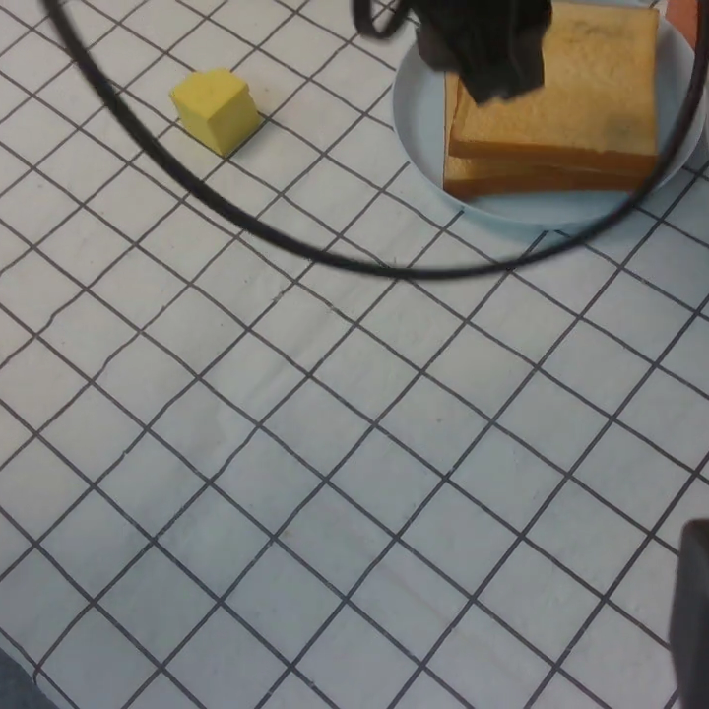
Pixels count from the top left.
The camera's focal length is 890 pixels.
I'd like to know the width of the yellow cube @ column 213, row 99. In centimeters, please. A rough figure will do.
5
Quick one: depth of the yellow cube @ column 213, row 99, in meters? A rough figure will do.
0.56
